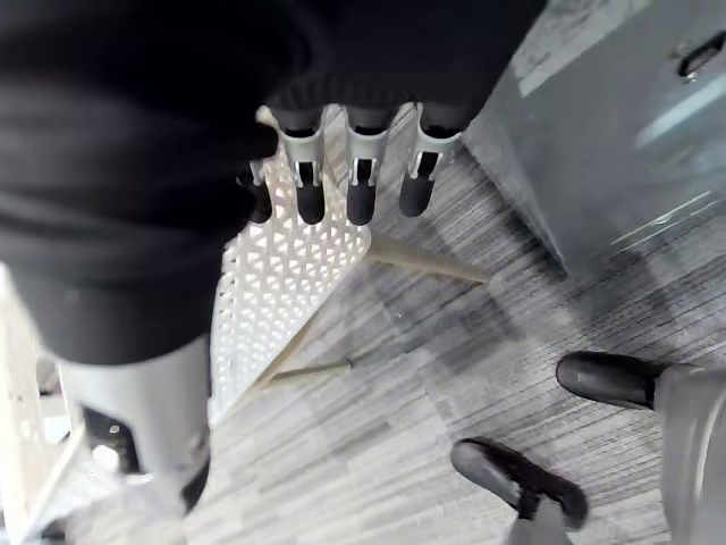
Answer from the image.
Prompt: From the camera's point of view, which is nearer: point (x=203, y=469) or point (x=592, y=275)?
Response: Point (x=203, y=469).

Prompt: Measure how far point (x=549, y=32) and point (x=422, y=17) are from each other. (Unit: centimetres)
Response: 10.2 centimetres.

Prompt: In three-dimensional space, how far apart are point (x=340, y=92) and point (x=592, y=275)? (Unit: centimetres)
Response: 55.0 centimetres.

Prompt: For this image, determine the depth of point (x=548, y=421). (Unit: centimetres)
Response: 52.9 centimetres.

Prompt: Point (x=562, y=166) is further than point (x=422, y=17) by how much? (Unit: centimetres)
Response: 15.6 centimetres.

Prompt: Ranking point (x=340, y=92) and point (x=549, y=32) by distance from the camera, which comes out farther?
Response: Point (x=549, y=32).

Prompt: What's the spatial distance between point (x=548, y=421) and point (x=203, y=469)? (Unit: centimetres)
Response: 57.0 centimetres.

